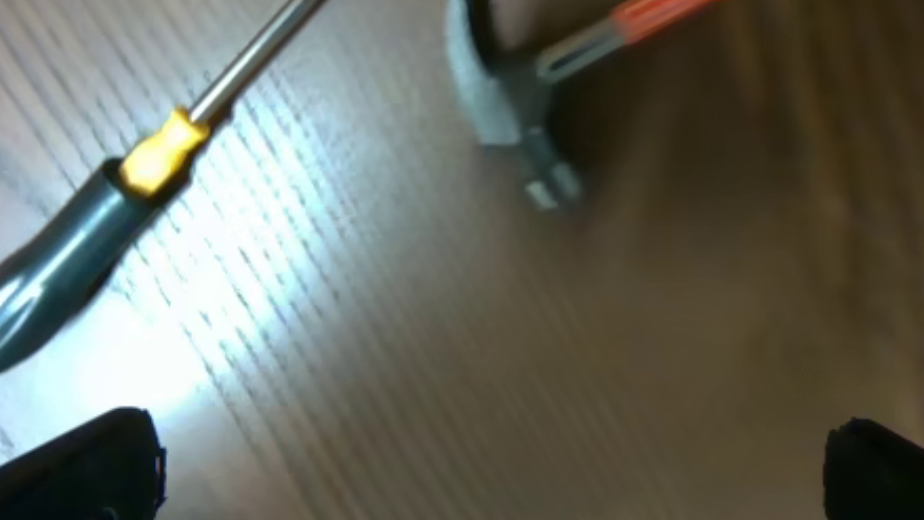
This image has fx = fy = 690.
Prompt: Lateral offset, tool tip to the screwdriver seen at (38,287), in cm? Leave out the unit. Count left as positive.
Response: 12.2

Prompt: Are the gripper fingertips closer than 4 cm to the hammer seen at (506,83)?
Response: no

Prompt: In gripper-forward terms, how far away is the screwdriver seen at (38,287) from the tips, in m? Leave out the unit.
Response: 0.083

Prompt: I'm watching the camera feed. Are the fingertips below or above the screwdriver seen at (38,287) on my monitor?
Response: below

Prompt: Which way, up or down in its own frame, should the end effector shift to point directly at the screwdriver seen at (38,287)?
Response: down

